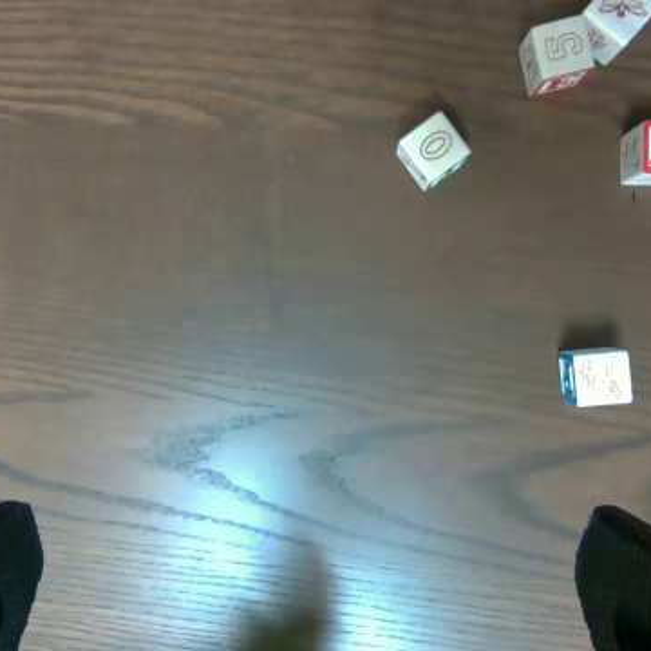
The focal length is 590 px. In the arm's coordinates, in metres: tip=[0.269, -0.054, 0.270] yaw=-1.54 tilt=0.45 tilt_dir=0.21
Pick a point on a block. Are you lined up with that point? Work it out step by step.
Block: pixel (433, 150)
Where the gripper would land: (339, 374)
Gap right in the picture ~ 0.053 m
Gap up in the picture ~ 0.131 m
Picture right, in the arm's axes = (cos(yaw), sin(yaw)) = (cos(-1.54), sin(-1.54)) = (0.031, -1.000)
Picture up, in the arm's axes = (-sin(yaw), cos(yaw)) = (1.000, 0.031)
Move = gap right * picture right + gap up * picture up = 0.053 * (0.031, -1.000) + 0.131 * (1.000, 0.031) = (0.133, -0.049) m
New position = tip + move = (0.269, -0.054) + (0.133, -0.049) = (0.402, -0.103) m
Length of the move = sqrt(0.133**2 + (-0.049)**2) = 0.142 m
Lined up (within 0.02 m)? 0.142 >= 0.02, so no
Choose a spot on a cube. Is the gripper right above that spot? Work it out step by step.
Cube: pixel (594, 367)
Where the gripper would land: (339, 374)
Gap right in the picture ~ 0.144 m
Gap up in the picture ~ 0.009 m
Picture right, in the arm's axes = (cos(yaw), sin(yaw)) = (cos(-1.54), sin(-1.54)) = (0.031, -1.000)
Picture up, in the arm's axes = (-sin(yaw), cos(yaw)) = (1.000, 0.031)
Move = gap right * picture right + gap up * picture up = 0.144 * (0.031, -1.000) + 0.009 * (1.000, 0.031) = (0.013, -0.144) m
New position = tip + move = (0.269, -0.054) + (0.013, -0.144) = (0.282, -0.198) m
Length of the move = sqrt(0.013**2 + (-0.144)**2) = 0.145 m
Lined up (within 0.02 m)? 0.145 >= 0.02, so no
